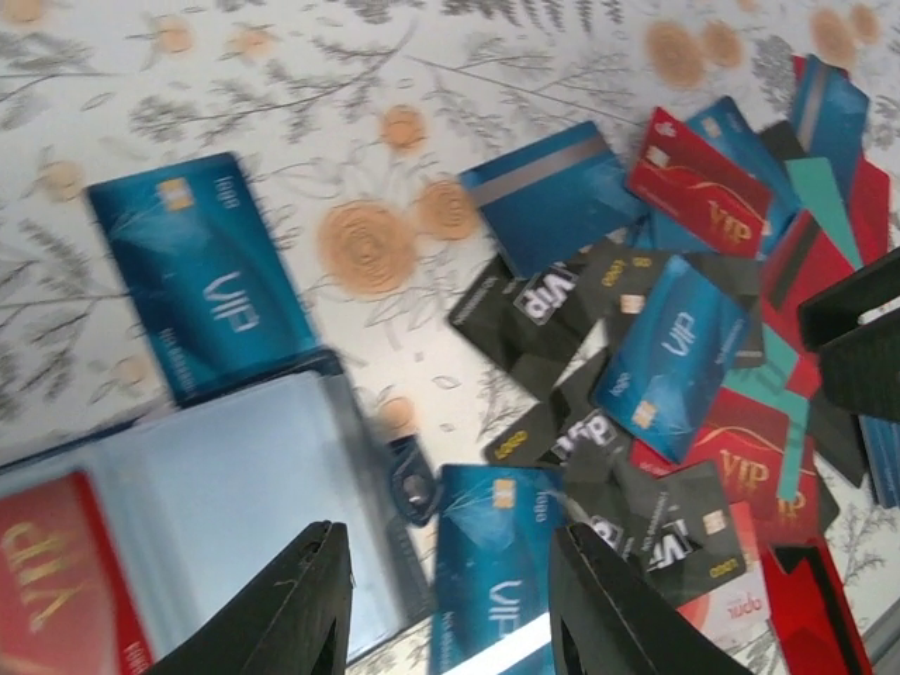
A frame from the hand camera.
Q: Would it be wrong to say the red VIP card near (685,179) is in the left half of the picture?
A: yes
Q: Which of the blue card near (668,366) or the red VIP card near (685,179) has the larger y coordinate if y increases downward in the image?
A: the blue card
